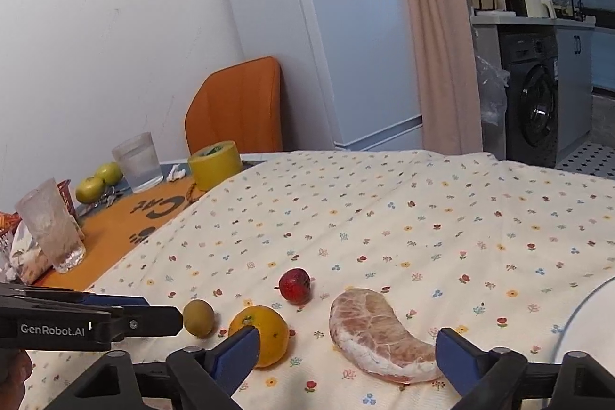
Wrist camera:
- the small red fruit @ (295, 282) z-depth (centimetres): 24.6
- gripper opening for the small red fruit @ (295, 282) (centimetres): 2.2
- the peeled pomelo segment @ (366, 331) depth (centimetres): 19.7
- real distance the small red fruit @ (295, 282) to the fridge @ (322, 5) (centimetres): 82.5
